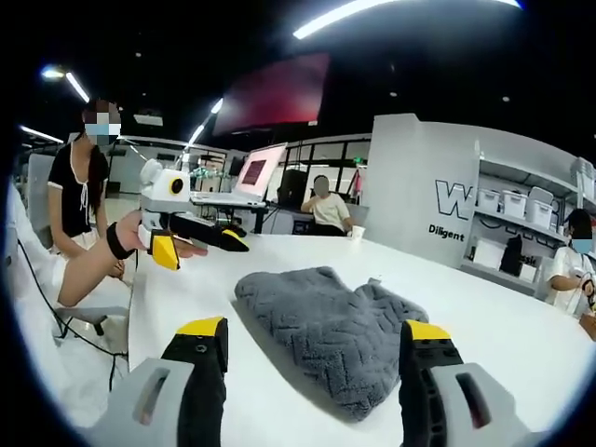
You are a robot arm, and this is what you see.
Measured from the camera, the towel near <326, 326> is 181 mm away.
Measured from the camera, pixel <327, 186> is 2343 mm away.
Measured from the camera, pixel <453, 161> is 2018 mm away.
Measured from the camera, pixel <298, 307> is 214 mm away.
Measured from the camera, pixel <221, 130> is 790 mm away.
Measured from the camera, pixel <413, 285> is 499 mm away.
